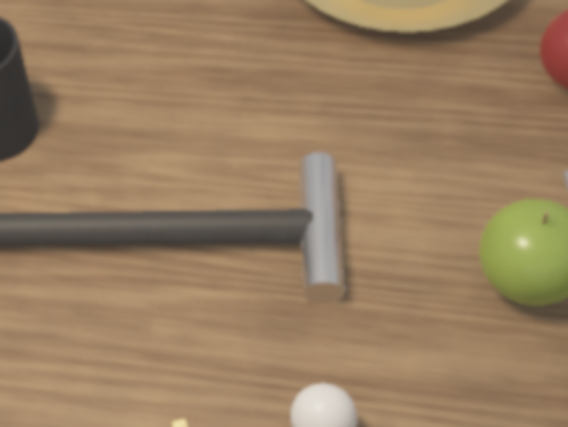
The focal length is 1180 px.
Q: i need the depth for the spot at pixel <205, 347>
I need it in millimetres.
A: Roughly 794 millimetres.
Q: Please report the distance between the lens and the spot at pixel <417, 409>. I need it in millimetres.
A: Roughly 769 millimetres.
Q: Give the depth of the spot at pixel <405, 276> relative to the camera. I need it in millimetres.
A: Roughly 829 millimetres.
